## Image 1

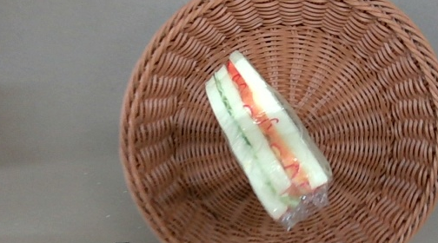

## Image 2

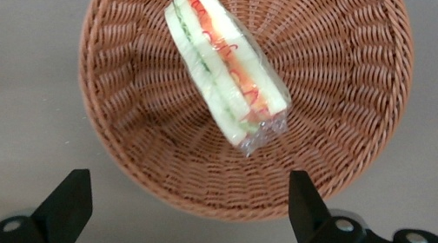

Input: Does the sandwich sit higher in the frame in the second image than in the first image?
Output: yes
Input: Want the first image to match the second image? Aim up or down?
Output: down
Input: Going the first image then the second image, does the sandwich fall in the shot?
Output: no
